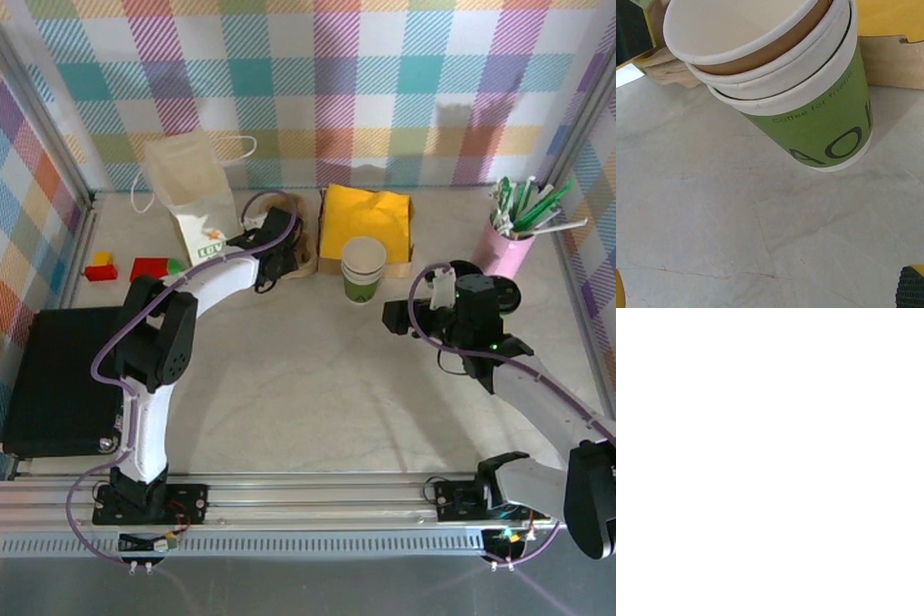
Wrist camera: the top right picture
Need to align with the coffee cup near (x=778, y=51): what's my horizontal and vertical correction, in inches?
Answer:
Right by 0.3 in, up by 1.8 in
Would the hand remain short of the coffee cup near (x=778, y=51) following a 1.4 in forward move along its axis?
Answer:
Yes
